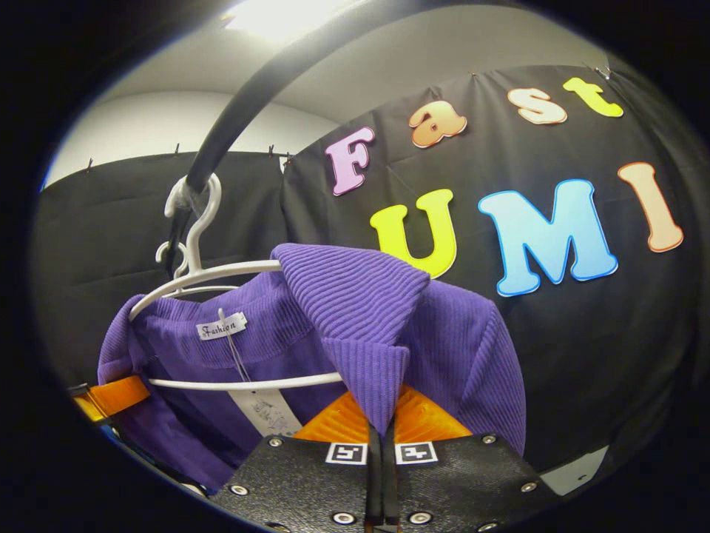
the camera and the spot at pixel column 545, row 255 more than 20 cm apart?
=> Yes
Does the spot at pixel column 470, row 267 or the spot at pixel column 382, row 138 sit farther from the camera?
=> The spot at pixel column 382, row 138
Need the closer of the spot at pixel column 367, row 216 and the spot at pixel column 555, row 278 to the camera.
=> The spot at pixel column 555, row 278
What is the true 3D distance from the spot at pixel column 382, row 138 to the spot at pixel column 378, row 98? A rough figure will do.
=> 212 cm
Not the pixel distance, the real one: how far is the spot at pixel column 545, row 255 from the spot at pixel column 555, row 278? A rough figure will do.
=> 7 cm
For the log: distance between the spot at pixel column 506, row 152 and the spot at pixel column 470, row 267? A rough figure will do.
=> 43 cm
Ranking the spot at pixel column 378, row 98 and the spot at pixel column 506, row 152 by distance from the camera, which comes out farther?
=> The spot at pixel column 378, row 98
